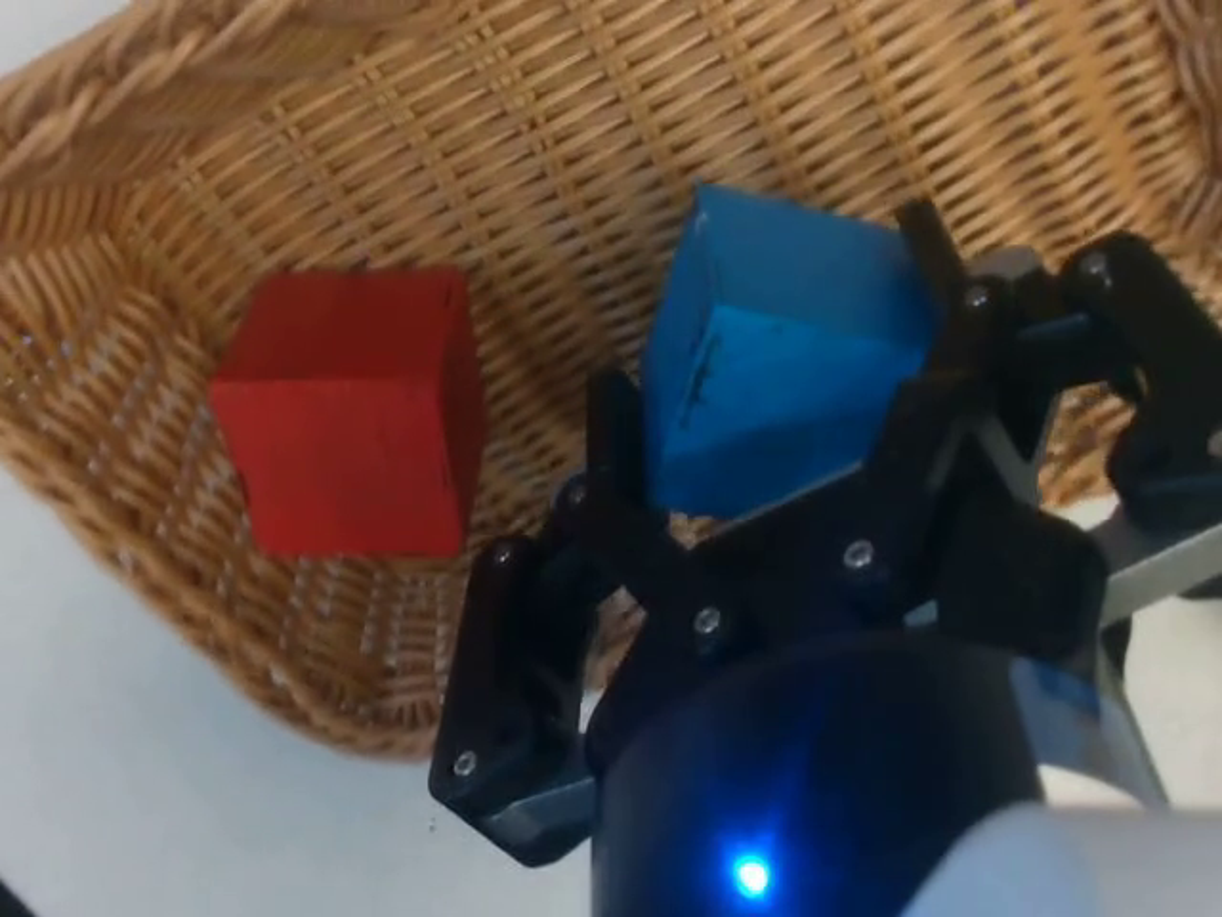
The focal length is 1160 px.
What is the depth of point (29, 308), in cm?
26.3
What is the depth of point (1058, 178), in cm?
28.2
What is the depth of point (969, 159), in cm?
27.9
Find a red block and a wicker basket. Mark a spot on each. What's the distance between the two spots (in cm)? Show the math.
Red block: pixel (346, 396), depth ≈ 24.8 cm
Wicker basket: pixel (210, 144), depth ≈ 27.4 cm
Difference in the image plane ≈ 7.1 cm
Depth difference = 27.4 - 24.8 = 2.6 cm
Distance = sqrt(difference in the image plane^2 + depth difference^2) = sqrt(7.1^2 + 2.6^2) = 7.6 cm
